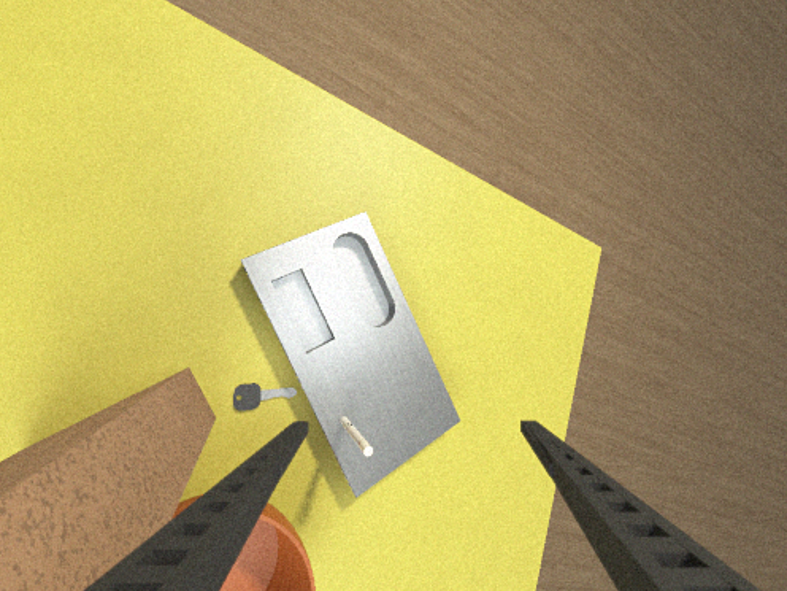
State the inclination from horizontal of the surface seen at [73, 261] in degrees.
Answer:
about 0 degrees
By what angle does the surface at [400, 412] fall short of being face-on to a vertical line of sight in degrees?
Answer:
about 0 degrees
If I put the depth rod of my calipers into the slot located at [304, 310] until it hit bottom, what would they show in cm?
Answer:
about 1.3 cm
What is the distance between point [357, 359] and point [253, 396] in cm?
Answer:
about 8.3 cm
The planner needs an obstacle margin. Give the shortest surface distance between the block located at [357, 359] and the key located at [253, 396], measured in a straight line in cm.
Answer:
about 0.5 cm
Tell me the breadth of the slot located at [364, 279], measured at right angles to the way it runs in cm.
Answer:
about 3.1 cm
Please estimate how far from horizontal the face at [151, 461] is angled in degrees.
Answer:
about 90 degrees
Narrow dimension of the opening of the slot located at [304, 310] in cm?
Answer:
about 2.5 cm
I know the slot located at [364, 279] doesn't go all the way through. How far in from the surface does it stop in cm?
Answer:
about 1.6 cm
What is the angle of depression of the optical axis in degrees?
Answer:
about 69 degrees
